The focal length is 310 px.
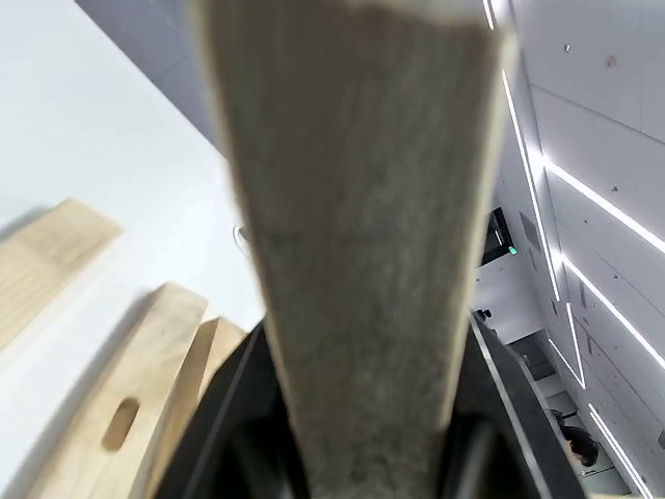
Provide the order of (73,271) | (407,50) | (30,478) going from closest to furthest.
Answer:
1. (407,50)
2. (30,478)
3. (73,271)

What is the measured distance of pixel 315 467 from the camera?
60 millimetres

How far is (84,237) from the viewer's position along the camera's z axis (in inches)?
8.92

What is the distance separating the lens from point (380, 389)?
0.055 metres

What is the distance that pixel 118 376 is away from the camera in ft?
0.672

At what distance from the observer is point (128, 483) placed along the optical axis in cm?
18.2

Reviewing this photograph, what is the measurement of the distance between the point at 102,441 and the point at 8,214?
5.98 inches

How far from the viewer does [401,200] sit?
0.147 feet

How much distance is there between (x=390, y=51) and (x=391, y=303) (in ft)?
0.113

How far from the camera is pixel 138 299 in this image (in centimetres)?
25.0

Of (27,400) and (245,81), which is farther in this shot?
(27,400)

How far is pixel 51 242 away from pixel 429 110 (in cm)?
26.1

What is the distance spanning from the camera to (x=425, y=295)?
5.1 centimetres

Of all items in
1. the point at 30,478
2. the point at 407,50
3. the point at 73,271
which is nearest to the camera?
the point at 407,50

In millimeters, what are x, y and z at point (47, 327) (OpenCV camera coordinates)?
(-176, 36, 186)

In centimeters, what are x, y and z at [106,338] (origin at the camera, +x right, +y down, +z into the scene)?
(-16.1, 4.8, 21.4)

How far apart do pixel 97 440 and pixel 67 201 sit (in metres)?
0.166

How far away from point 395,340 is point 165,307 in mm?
263

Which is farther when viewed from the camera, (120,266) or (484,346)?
(120,266)

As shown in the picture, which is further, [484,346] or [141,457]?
[141,457]

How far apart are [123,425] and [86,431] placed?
0.020 m

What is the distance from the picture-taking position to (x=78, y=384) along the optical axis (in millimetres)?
187

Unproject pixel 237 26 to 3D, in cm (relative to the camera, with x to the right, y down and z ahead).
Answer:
(-1.2, -2.8, 3.6)
